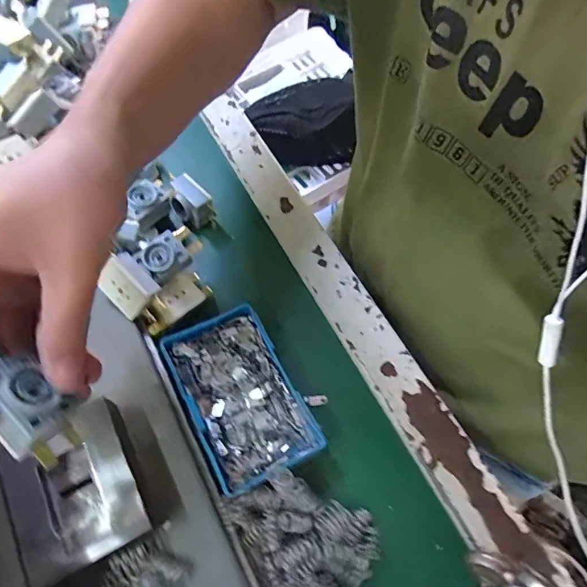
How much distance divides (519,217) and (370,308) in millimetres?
125

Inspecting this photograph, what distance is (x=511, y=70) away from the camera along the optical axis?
22.4 cm

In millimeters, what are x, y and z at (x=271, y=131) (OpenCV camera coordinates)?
(-33, -230, 641)

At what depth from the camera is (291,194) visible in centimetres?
39.8

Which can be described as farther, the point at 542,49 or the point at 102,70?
the point at 102,70

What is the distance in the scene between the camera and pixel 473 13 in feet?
0.753

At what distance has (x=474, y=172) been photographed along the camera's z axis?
0.902ft

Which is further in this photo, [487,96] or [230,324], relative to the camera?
[230,324]

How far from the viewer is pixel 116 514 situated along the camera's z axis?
0.230 m

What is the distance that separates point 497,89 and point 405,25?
8.2cm

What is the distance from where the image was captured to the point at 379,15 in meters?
0.292

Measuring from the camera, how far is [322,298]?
1.158 feet

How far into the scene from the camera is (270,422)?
30.3 centimetres

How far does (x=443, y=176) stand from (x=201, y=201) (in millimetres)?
184

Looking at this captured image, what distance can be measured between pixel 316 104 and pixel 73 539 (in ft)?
2.025

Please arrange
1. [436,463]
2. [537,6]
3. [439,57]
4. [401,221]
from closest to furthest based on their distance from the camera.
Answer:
[537,6] → [439,57] → [436,463] → [401,221]

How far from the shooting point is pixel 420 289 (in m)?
0.347

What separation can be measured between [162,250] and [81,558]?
195 mm

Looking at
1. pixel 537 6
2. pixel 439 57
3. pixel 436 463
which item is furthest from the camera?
pixel 436 463

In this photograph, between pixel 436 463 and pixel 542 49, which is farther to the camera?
pixel 436 463

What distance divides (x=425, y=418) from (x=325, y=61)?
27.40 inches

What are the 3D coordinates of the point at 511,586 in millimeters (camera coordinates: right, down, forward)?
(112, 152, 229)

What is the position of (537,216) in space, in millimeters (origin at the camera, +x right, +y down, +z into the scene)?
(132, -41, 249)
